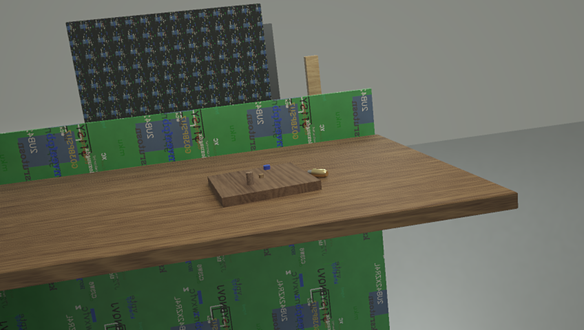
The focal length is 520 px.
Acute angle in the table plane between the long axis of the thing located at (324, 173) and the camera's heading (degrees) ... 53 deg
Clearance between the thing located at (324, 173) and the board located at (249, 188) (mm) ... 9 millimetres
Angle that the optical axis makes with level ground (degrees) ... 12 deg
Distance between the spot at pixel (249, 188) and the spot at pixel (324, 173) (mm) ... 179 millimetres
